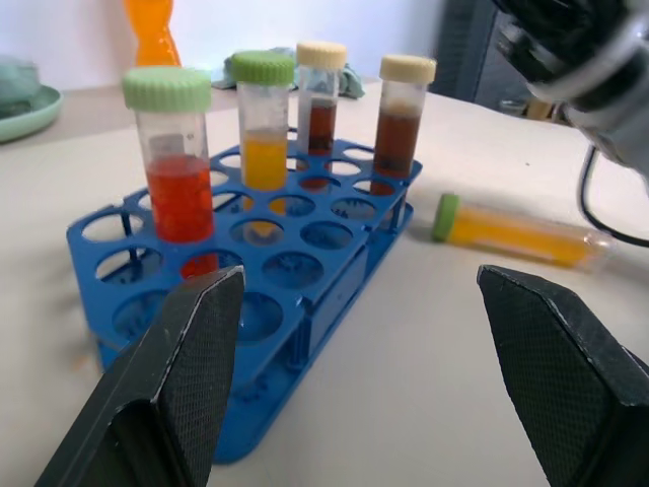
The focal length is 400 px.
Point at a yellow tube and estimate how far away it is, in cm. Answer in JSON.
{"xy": [470, 225], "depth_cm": 28.6}
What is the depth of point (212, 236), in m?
0.20
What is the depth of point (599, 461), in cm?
6.1
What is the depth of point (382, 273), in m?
0.25
